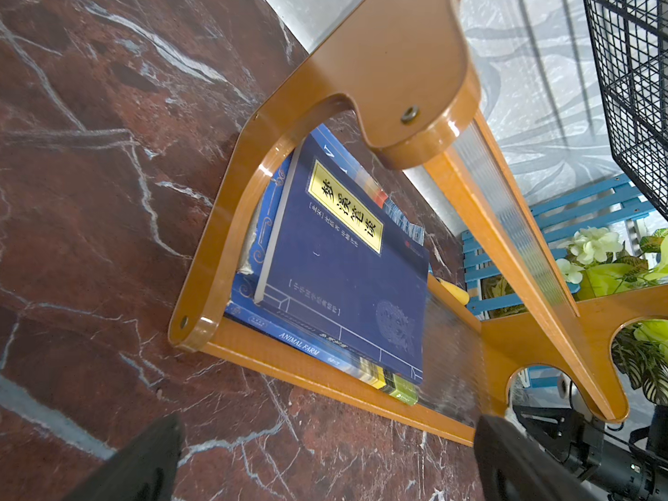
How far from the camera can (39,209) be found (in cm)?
14.4

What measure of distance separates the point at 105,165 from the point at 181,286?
2.99 inches

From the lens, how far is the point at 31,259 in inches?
5.35

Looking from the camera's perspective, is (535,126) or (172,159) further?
(535,126)

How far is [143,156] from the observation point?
19.2 cm

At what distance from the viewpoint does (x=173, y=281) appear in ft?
0.59

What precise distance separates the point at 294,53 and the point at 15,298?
0.36 metres

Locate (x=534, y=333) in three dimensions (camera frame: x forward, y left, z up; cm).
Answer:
(46.5, -29.8, -11.7)

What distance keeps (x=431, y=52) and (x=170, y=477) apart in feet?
0.50

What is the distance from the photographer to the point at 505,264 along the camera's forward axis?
14.9 centimetres

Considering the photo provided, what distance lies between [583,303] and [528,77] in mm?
312

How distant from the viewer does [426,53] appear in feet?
0.36

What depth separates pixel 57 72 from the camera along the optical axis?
169 mm

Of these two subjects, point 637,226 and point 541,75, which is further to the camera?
point 637,226

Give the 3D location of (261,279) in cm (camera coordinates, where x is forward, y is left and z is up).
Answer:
(17.4, 4.1, -1.6)

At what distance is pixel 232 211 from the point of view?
0.17m

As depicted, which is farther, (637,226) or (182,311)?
(637,226)

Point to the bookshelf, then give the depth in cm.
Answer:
[408, 55], 11.7 cm
